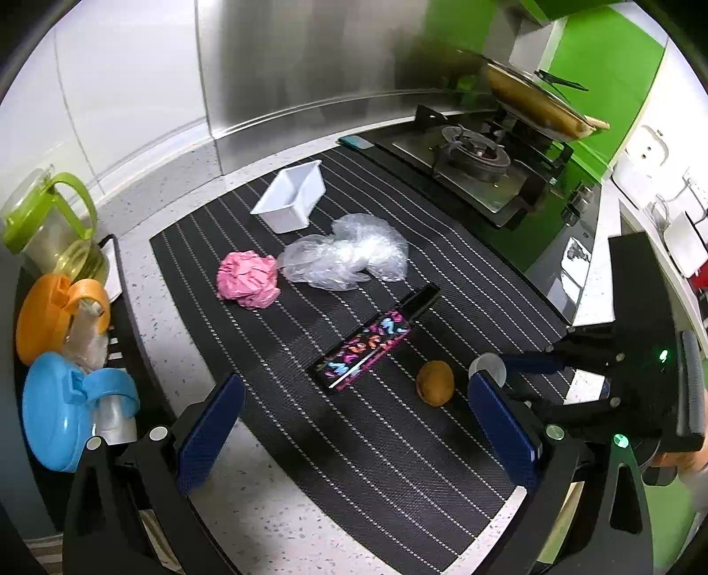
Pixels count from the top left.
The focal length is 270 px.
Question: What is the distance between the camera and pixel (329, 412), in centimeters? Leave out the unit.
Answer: 18.6

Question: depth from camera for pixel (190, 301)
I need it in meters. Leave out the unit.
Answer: 0.215

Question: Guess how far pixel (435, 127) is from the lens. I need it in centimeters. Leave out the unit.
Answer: 38.4

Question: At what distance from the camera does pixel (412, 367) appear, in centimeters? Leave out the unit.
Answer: 21.0

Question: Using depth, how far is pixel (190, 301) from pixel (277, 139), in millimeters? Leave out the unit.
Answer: 258

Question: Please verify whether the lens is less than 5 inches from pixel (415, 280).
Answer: No

